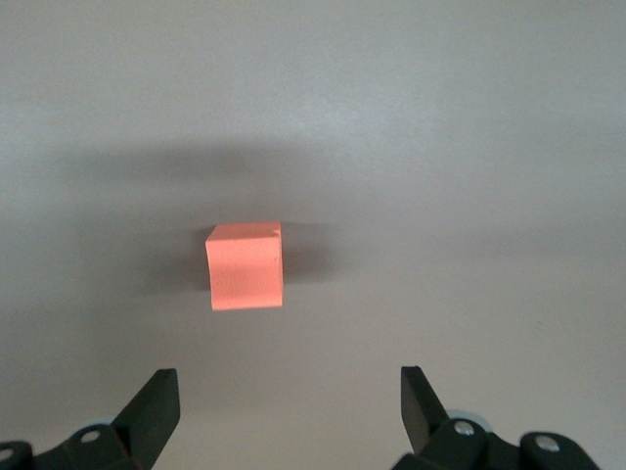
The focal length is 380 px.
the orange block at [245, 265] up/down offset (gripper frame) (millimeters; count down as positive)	-20
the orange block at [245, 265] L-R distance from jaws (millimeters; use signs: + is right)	-44
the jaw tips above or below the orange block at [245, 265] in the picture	below
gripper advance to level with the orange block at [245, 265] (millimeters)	144
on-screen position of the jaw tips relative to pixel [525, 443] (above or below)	above
